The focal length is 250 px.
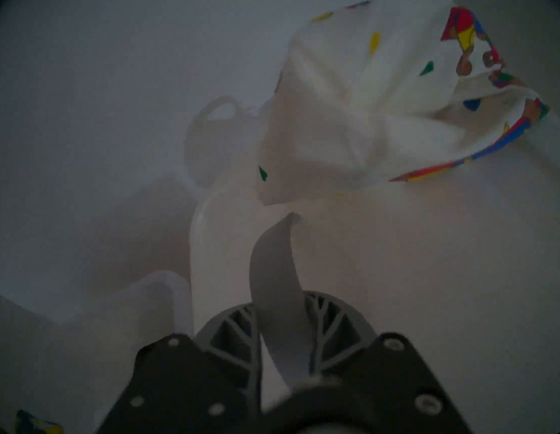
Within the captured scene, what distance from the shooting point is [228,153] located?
0.35 m

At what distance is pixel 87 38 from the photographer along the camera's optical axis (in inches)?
8.10

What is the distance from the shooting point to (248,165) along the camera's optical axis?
1.229 ft

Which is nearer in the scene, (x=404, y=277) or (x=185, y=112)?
(x=185, y=112)

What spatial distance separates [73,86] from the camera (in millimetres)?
231

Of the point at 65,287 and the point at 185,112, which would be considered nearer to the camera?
the point at 185,112

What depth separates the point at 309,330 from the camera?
3.88 inches

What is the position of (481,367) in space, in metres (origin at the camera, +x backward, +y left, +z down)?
(-0.266, -0.276, 0.205)

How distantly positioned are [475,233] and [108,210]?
609 millimetres

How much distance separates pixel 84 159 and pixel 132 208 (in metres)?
0.10

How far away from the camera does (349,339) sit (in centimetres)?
8.6

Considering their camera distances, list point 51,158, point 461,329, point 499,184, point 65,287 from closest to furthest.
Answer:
point 51,158 → point 461,329 → point 499,184 → point 65,287

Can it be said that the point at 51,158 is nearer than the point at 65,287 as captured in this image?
Yes

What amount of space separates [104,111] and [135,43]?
0.286ft

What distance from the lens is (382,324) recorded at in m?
0.35

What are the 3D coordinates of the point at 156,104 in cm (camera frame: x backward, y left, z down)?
(-28.0, 14.8, -13.5)

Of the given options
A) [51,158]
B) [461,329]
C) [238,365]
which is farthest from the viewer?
[461,329]

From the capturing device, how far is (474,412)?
235 mm

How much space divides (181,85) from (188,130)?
0.06m

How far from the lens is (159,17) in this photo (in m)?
0.22

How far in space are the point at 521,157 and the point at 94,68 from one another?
0.58 meters

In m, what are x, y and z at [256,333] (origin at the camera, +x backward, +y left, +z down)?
(-0.088, 0.009, 0.043)

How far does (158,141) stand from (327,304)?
307 mm
